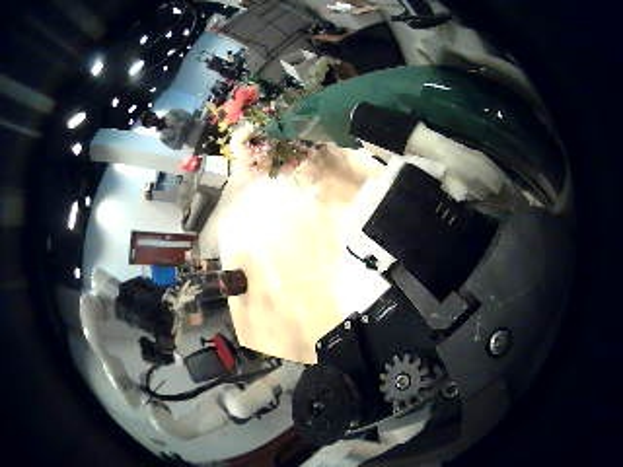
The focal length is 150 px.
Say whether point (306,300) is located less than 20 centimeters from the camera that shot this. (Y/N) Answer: N
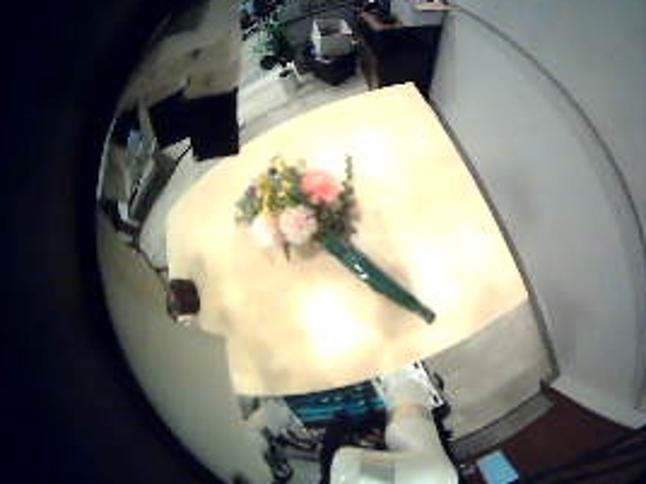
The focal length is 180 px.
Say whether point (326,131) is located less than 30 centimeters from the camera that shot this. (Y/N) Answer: N
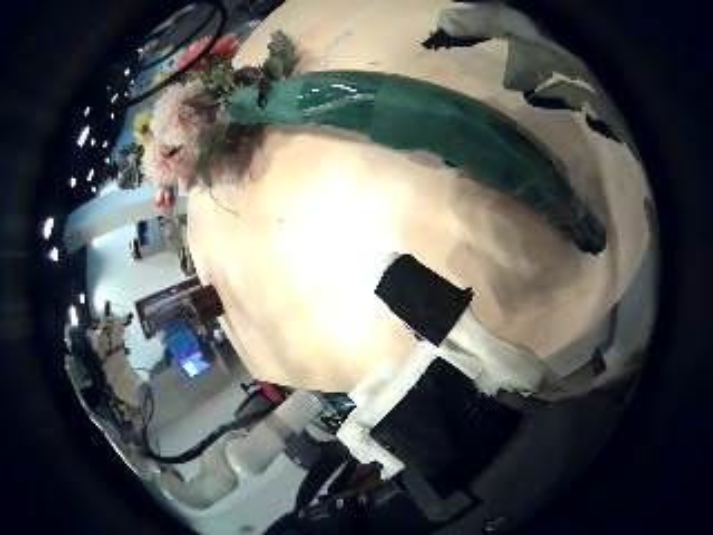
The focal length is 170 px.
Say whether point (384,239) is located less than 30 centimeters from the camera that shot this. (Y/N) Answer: Y
